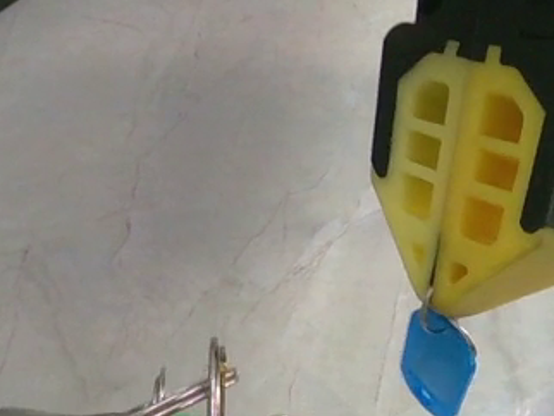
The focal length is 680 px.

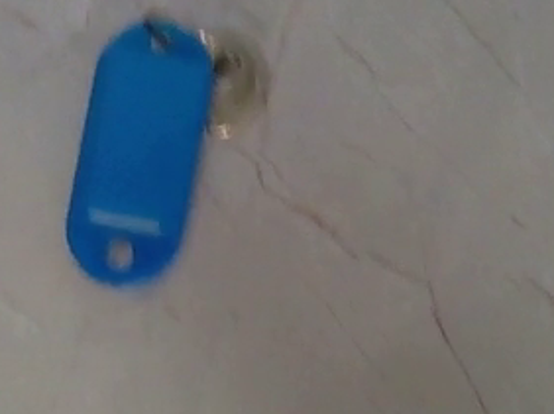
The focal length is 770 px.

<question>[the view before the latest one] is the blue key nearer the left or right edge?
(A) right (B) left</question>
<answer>A</answer>
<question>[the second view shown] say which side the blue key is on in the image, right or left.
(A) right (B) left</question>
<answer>B</answer>
